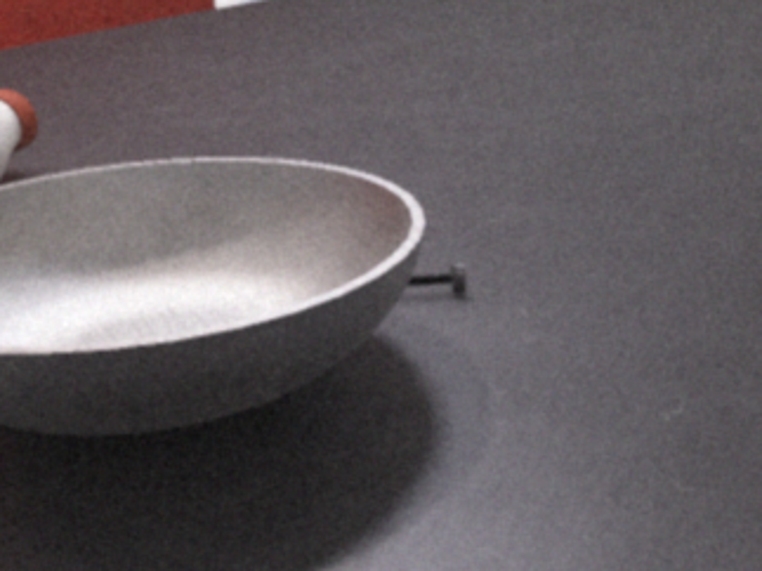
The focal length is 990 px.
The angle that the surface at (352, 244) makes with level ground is 52 deg.
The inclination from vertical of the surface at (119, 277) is 57 deg.
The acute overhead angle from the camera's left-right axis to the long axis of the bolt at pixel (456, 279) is 4 deg.
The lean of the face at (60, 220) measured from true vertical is 27 deg.
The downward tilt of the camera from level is 22 deg.
